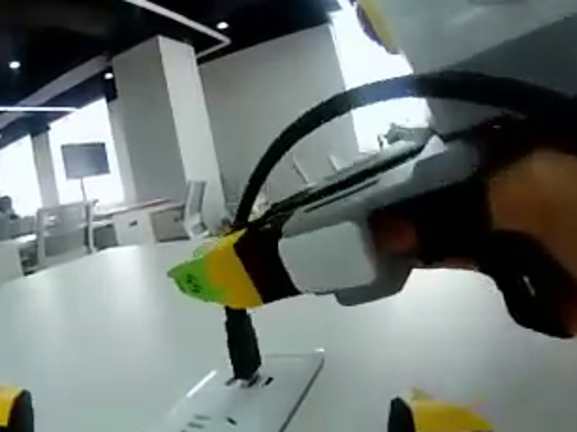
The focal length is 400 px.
Find the depth of the surface at (222, 72). A rough figure will do. Answer in a sentence.
That's 5.3 m.
Looking at this photo, what's the depth of the plug located at (239, 346)? A rough figure will do. Tell me briefly.
Estimated at 0.2 m.
Tell me the distance from the camera to the surface at (245, 134). A rough figure will do. Answer in a sentence.
I'd say 5.3 m.
Of the surface at (457, 113) and the surface at (77, 267), which is a longer way from the camera? Answer in a sentence.
The surface at (77, 267) is farther.
For this image, determine the depth of the surface at (76, 216). A rough figure will do. Tell me briefly.
Roughly 2.2 m from the viewpoint.
Which is further off, the surface at (290, 32) or the surface at (203, 354)? Answer in a sentence.
I'd go with the surface at (290, 32).
